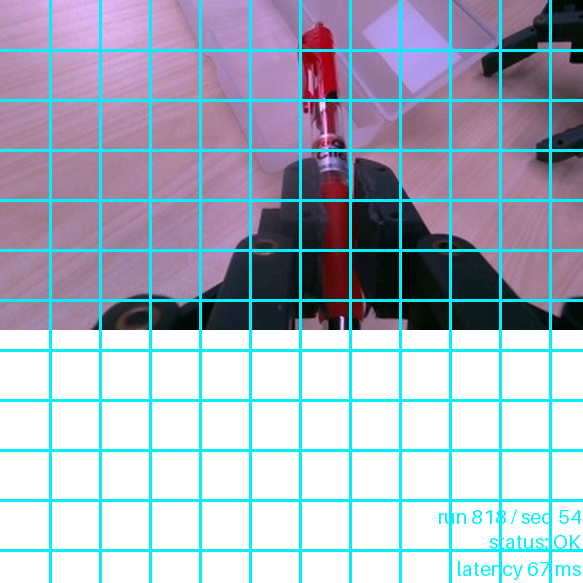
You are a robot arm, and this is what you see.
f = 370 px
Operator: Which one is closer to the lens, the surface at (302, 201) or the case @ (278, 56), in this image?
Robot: The surface at (302, 201)
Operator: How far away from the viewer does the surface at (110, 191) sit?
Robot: 166 mm
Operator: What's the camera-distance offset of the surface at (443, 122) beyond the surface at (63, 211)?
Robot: 82 mm
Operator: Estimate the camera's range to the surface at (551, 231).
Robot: 203 mm
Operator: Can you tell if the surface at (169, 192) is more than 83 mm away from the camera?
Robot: Yes
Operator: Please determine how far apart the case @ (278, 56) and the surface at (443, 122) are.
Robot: 118 mm
